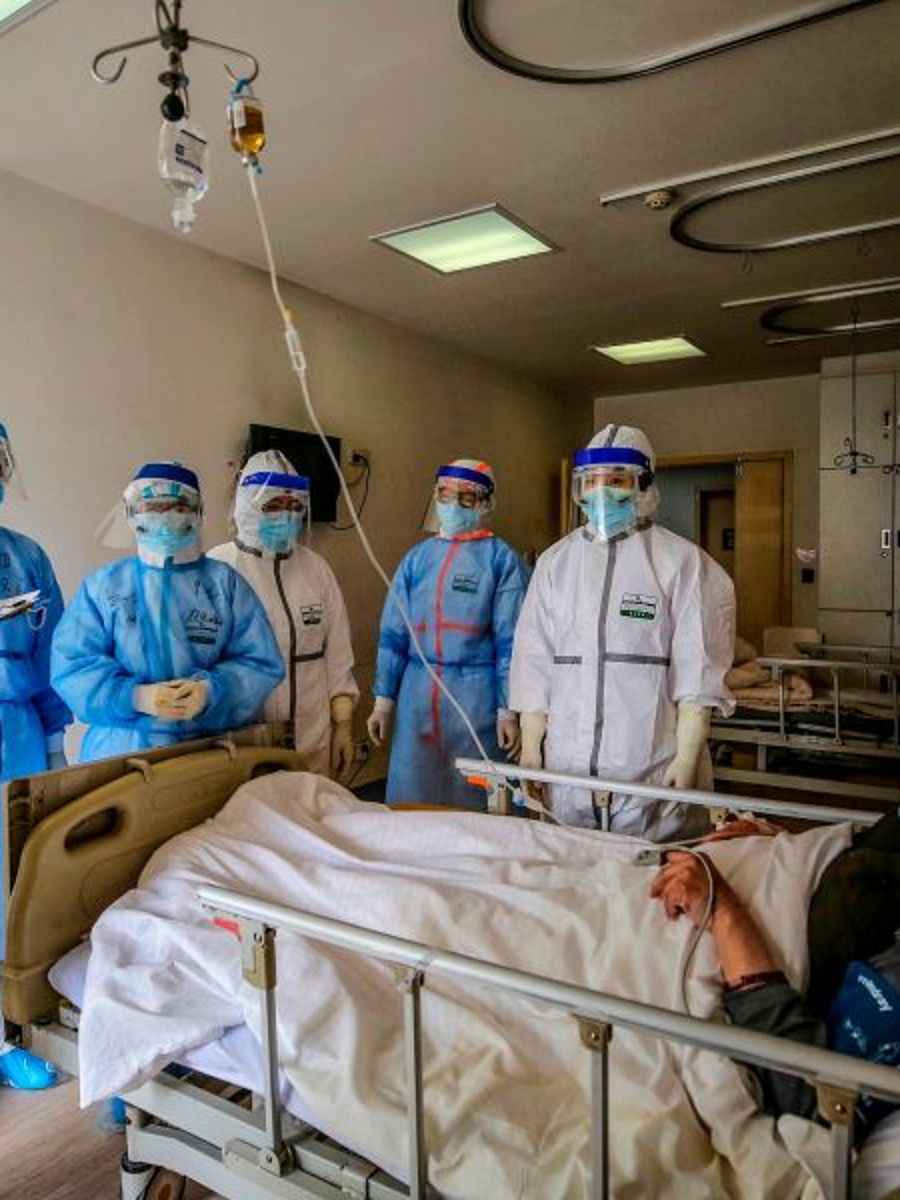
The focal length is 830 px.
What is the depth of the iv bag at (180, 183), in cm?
155.5
